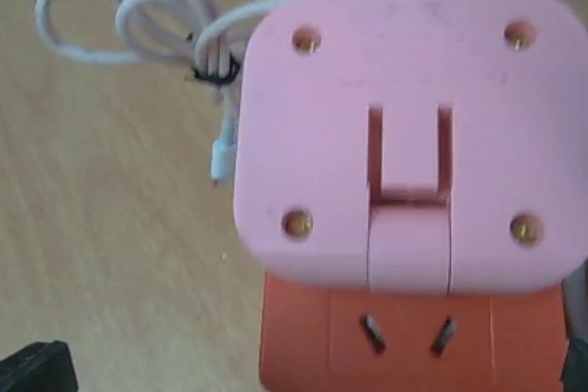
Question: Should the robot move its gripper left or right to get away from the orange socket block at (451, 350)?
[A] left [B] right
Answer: [A]

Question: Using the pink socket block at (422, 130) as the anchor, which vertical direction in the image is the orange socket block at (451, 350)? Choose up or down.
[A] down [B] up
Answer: [A]

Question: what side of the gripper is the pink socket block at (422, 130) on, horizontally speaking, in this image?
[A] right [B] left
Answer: [A]

